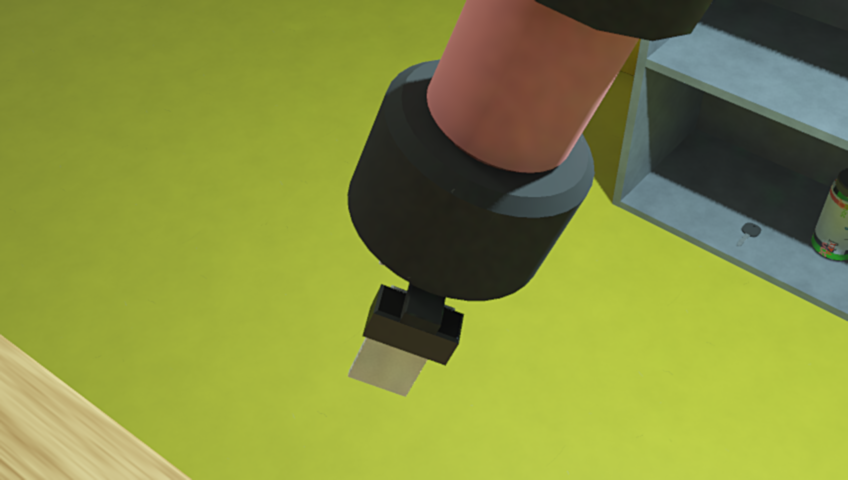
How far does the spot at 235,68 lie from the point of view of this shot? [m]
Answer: 1.8m
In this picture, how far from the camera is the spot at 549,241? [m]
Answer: 0.3m
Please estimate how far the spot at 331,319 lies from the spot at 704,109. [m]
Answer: 0.7m
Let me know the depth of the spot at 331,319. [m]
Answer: 1.4m
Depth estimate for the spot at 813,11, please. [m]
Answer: 1.4m
